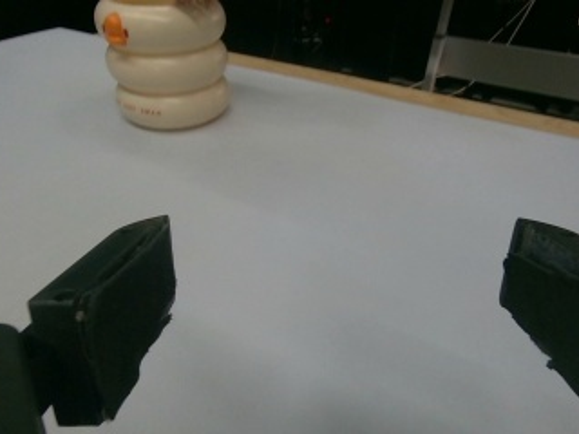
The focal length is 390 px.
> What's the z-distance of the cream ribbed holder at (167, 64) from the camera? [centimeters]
30.8 cm
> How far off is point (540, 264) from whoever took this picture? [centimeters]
7.9 cm
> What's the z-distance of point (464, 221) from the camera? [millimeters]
255 mm
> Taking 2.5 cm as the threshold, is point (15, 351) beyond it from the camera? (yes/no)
yes
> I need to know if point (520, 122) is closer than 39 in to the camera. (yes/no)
yes
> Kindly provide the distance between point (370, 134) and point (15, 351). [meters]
0.326 m
